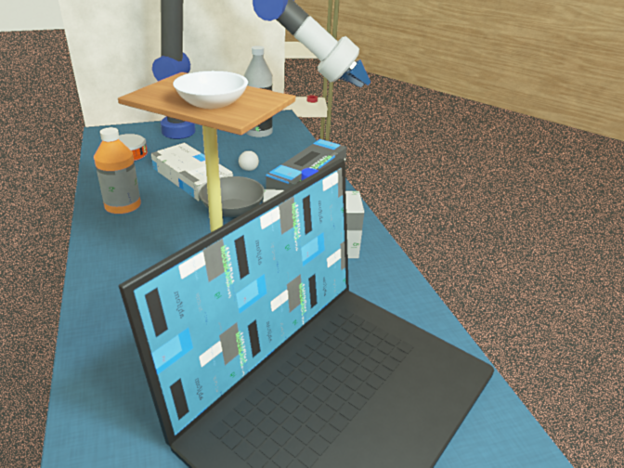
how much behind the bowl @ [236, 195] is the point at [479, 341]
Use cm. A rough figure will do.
59 centimetres
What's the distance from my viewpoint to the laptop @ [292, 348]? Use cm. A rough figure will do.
66 centimetres
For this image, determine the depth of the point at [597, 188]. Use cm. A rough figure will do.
245 centimetres
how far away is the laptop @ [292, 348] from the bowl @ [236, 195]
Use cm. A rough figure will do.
42 centimetres
